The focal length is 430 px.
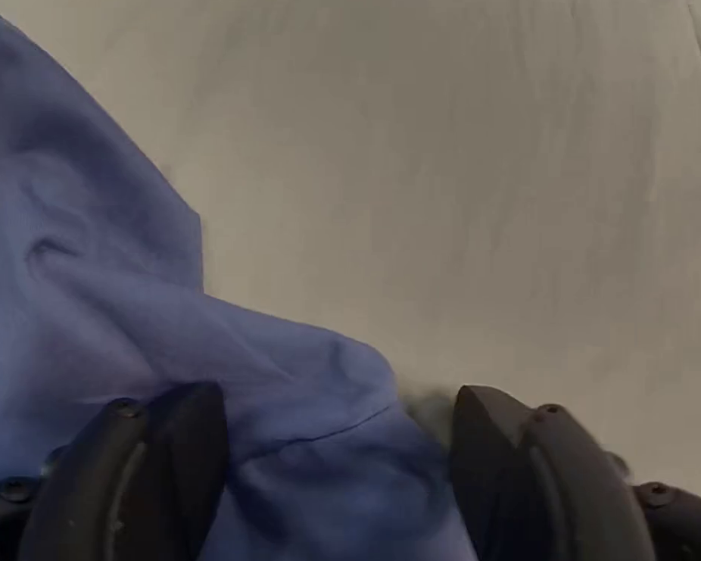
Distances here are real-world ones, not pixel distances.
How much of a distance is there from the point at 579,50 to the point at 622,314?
11.1 centimetres

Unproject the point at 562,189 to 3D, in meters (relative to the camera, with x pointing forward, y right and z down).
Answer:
(0.127, 0.069, -0.027)

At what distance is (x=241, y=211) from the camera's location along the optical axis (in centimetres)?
11.4

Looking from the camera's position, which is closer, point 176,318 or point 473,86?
point 176,318

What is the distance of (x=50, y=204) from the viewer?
0.111 metres

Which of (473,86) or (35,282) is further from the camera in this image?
(473,86)

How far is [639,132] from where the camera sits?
0.454ft

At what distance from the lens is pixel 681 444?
0.111 metres

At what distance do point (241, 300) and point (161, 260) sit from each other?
0.028 meters

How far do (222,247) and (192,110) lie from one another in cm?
4.6

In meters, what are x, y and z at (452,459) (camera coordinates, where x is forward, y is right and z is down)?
(0.112, 0.028, 0.050)

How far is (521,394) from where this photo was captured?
4.34 inches

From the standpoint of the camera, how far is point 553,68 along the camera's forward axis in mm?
141

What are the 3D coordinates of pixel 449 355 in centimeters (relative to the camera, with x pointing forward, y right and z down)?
(11.1, 2.6, 2.0)

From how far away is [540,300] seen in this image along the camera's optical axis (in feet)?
0.385

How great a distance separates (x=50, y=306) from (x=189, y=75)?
0.277 feet

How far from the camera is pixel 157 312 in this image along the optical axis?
10.8cm

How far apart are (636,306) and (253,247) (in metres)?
0.119

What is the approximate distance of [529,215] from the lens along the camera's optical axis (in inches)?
4.86

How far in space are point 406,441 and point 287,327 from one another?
0.045m
